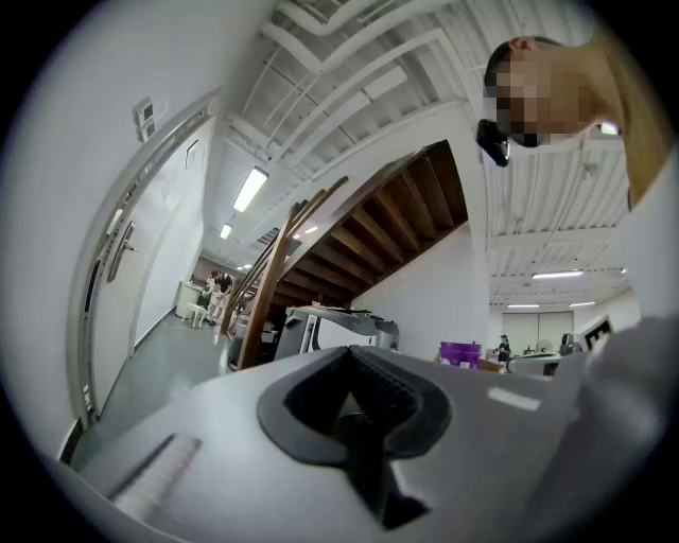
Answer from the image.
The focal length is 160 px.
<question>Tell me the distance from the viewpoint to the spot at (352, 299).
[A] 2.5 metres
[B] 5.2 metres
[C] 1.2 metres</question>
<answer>[A] 2.5 metres</answer>
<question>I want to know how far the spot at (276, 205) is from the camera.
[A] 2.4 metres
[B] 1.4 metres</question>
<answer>[A] 2.4 metres</answer>
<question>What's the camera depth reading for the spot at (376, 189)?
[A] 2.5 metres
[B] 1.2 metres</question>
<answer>[B] 1.2 metres</answer>
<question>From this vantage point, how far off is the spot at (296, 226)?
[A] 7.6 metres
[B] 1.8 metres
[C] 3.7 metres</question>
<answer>[B] 1.8 metres</answer>
